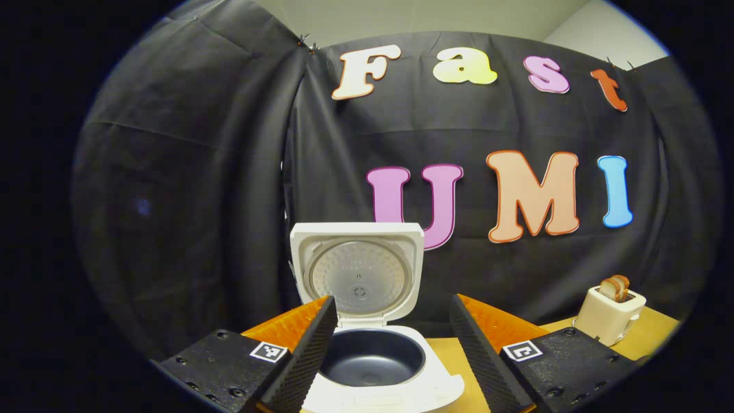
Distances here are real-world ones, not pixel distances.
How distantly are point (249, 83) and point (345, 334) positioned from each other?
85.6 cm

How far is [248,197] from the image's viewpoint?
2.093 feet

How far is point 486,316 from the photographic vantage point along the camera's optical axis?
0.334ft

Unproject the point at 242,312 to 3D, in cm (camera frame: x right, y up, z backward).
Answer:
(-41.3, -38.4, -55.2)

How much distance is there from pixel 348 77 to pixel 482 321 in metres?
1.007

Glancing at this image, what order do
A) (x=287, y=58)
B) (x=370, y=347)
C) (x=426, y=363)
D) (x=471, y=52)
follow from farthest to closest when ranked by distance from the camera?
(x=287, y=58)
(x=471, y=52)
(x=370, y=347)
(x=426, y=363)

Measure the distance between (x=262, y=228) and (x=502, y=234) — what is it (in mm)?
775

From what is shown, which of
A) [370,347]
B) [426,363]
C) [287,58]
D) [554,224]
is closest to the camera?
[426,363]

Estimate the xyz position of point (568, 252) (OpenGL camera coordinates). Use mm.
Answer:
(665, -184, -493)

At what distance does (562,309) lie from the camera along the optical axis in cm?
47.6

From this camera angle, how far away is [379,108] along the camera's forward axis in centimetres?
74.9

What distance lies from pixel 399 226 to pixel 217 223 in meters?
0.500

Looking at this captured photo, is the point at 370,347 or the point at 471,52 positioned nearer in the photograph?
the point at 370,347

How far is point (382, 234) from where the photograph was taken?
0.376 m

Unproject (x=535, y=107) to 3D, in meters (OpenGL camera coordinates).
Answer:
(0.584, 0.403, -0.532)

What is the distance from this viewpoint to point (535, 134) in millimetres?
539

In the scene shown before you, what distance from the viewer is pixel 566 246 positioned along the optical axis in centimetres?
49.7

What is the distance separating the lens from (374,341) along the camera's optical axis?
373 millimetres

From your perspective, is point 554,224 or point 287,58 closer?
point 554,224

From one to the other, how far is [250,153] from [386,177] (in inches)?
18.69

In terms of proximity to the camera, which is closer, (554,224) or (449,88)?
(554,224)

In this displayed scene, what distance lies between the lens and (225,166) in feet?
1.770

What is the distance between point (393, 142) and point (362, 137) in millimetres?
122
